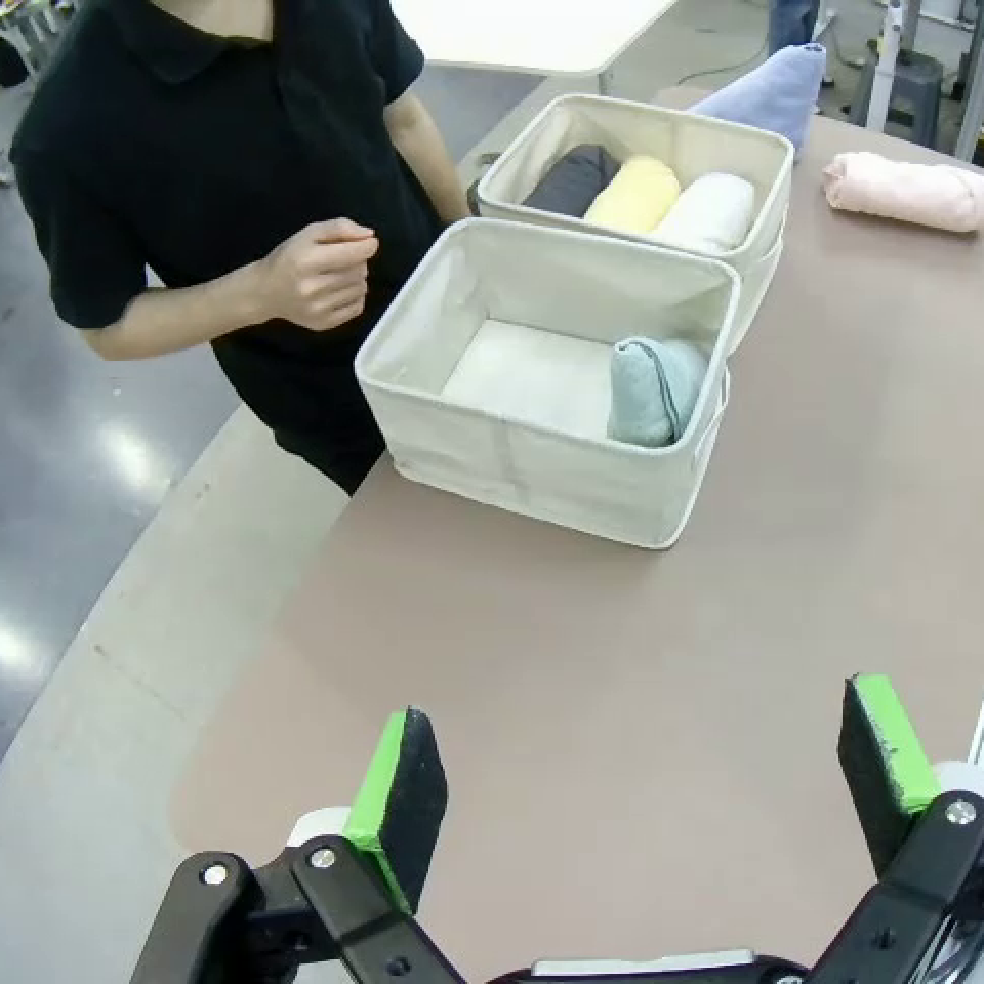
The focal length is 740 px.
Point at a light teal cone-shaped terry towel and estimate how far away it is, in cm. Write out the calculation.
Position in the image: (657, 392)
Edge pixels: (611, 390), (697, 395)
Span in the image = sqrt((697 - 611)**2 + (395 - 390)**2) = 86 px
Actual span ~ 6.6 cm
Depth = focal length * actual span / span in the image = 740 * 6.6 / 86 = 56.8 cm
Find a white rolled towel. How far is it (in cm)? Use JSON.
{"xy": [708, 210], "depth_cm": 72.6}
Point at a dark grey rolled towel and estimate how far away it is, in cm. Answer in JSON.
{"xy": [568, 179], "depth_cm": 78.7}
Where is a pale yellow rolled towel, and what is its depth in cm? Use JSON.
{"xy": [636, 197], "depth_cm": 74.5}
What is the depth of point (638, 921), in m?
0.483
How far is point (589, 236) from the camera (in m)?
0.648
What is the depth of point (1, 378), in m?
2.130
